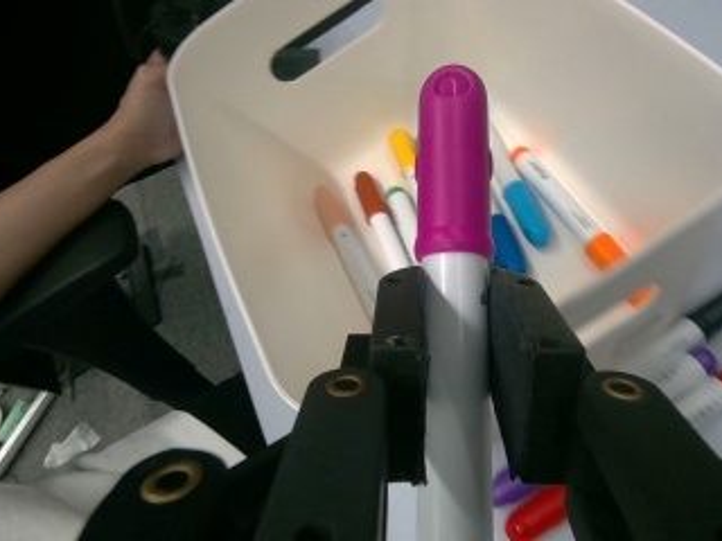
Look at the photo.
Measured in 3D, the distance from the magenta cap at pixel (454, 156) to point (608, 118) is 0.168 metres.
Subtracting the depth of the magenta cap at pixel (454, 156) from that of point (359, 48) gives 0.220 metres.
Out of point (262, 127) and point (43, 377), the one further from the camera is point (43, 377).
